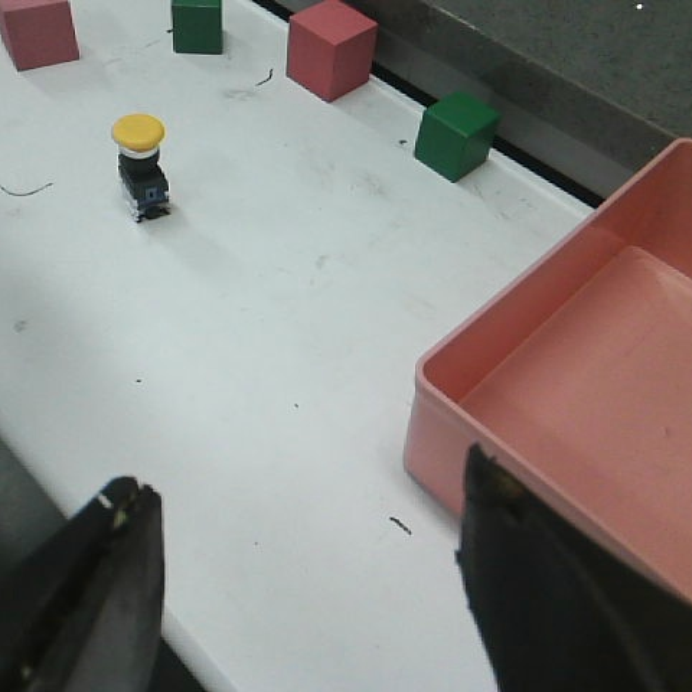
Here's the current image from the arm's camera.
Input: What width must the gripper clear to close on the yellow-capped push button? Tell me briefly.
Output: The yellow-capped push button is approximately 36 millimeters in width.
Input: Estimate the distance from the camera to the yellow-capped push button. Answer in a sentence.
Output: The camera depth at the yellow-capped push button is 520 millimeters.
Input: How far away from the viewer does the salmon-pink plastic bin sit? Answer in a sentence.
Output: The camera sees the salmon-pink plastic bin at a depth of 502 millimeters.
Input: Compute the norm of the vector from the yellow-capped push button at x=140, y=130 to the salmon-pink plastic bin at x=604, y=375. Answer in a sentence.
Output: The segment joining the yellow-capped push button at x=140, y=130 and the salmon-pink plastic bin at x=604, y=375 has a length of 375 millimeters.
